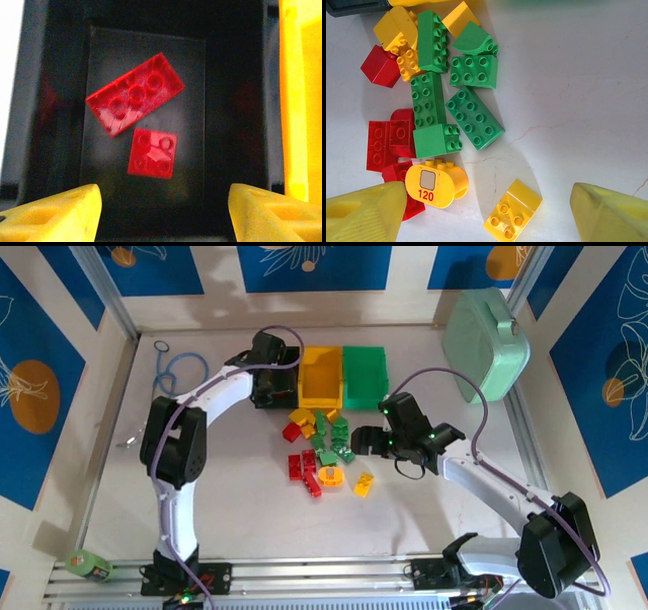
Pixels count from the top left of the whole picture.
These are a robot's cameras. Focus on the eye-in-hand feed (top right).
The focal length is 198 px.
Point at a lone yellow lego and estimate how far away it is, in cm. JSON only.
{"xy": [514, 209], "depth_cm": 18.3}
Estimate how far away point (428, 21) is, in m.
0.217
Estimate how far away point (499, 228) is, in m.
0.187
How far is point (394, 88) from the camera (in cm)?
27.1
